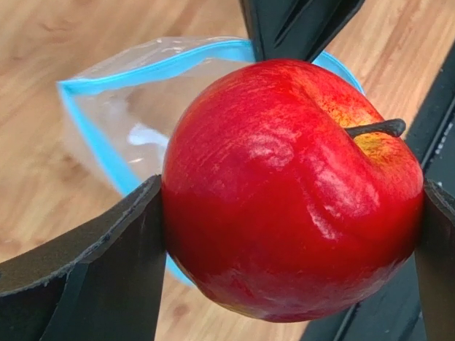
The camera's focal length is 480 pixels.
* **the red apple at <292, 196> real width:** 7.0 centimeters
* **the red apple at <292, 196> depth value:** 10.9 centimeters
